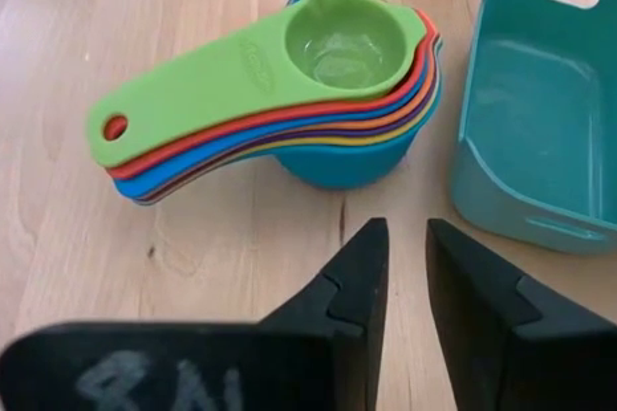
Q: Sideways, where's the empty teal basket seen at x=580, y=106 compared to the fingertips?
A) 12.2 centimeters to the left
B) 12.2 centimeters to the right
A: B
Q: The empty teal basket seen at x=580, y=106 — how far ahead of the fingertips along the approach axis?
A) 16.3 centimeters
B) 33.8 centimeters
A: A
